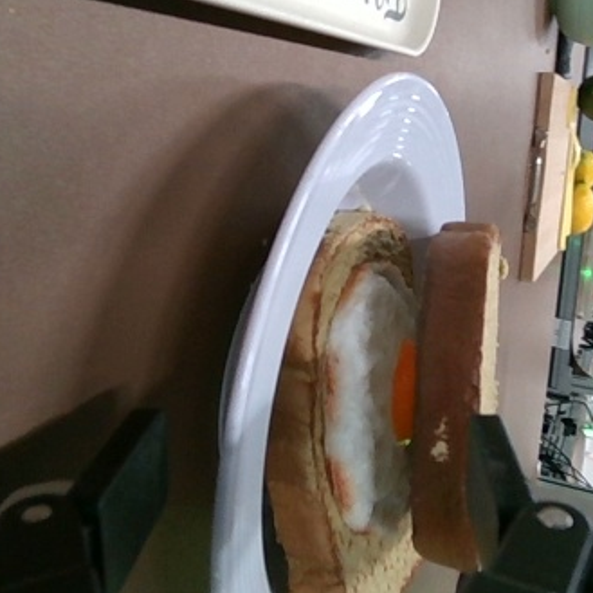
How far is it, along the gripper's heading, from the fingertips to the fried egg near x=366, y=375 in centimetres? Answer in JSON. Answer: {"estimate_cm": 5}
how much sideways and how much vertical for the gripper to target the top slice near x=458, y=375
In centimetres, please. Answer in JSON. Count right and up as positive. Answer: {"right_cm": 4, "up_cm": 1}
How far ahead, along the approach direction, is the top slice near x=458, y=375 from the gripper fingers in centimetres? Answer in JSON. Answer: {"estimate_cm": 3}
